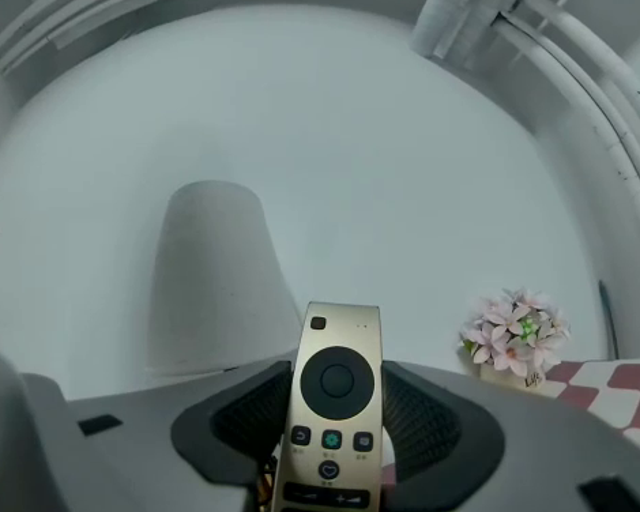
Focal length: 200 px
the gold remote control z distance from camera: 3.0 inches.
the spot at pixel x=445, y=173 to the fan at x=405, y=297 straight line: Fan not visible.
